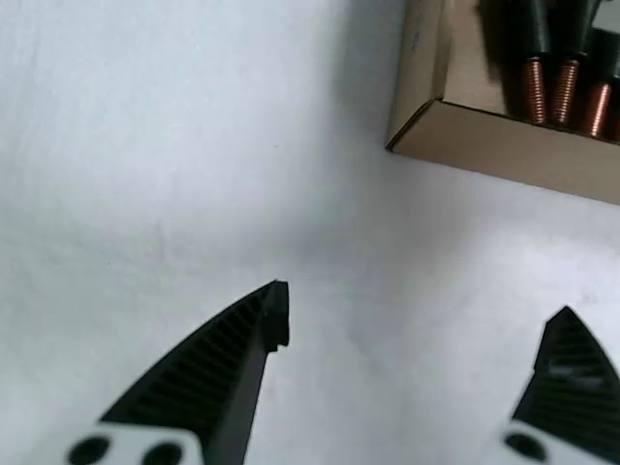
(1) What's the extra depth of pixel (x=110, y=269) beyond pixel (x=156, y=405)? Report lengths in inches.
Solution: approximately 3.1 inches
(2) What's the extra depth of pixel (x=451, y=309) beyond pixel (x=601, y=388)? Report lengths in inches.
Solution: approximately 3.8 inches
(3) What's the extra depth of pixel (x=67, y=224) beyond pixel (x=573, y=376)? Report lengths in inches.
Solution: approximately 2.8 inches
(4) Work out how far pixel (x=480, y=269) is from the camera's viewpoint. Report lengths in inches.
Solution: approximately 7.4 inches
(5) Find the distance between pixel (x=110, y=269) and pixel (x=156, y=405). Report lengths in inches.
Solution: approximately 3.6 inches
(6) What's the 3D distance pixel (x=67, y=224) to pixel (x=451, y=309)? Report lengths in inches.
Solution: approximately 6.1 inches
